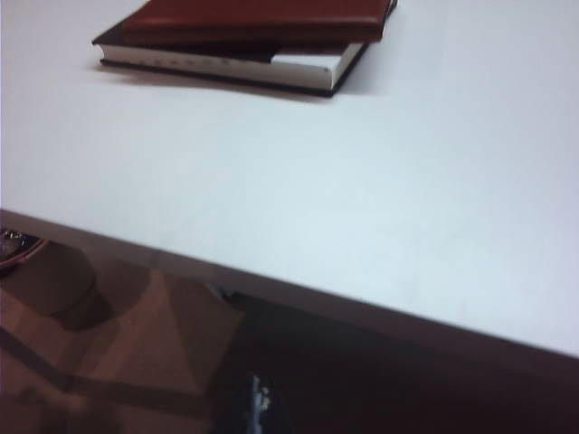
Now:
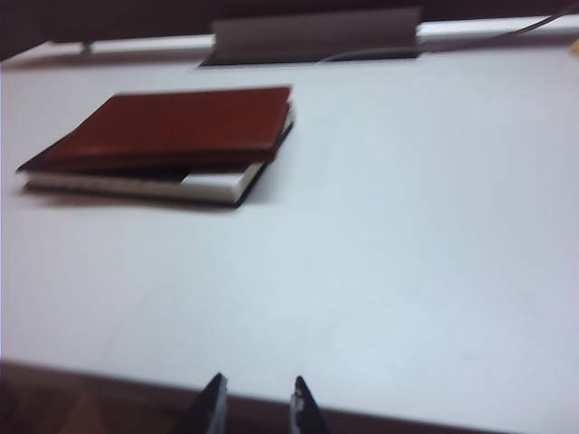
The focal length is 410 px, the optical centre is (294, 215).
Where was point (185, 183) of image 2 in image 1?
[273, 62]
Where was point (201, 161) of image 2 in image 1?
[293, 38]
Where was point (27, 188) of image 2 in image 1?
[103, 63]
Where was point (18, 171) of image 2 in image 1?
[93, 44]
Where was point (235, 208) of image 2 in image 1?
[329, 97]
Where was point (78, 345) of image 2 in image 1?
[162, 228]
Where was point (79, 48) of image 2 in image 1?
out of view
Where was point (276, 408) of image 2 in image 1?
[380, 318]
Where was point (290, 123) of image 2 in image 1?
[393, 3]
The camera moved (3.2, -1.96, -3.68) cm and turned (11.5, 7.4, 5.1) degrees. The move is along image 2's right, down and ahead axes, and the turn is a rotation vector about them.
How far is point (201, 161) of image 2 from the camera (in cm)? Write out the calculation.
Match in image 1: (293, 38)
Lens distortion: small
Corrected for the turn = (293, 38) rotated by (-11.5, -7.4, -5.1) degrees = (230, 131)
Disparity in y = 131 - 161 = -30 px
Pixels from centre = 131 - 215 = -84 px
Depth = (focal length * move down - pixels from centre * move ahead) / disparity = (410 * (-1.96) - (-84) * (-3.68)) / (-30) = (-803.6 - 309.12) / (-30) = -1112.72 / (-30) = 37.1 cm
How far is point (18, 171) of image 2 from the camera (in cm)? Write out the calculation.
Match in image 1: (93, 44)
Lens distortion: small
Corrected for the turn = (93, 44) rotated by (-11.5, -7.4, -5.1) degrees = (25, 146)
Disparity in y = 146 - 171 = -25 px
Pixels from centre = 146 - 215 = -69 px
Depth = (focal length * move down - pixels from centre * move ahead) / disparity = (410 * (-1.96) - (-69) * (-3.68)) / (-25) = (-803.6 - 253.92) / (-25) = -1057.52 / (-25) = 42.3 cm
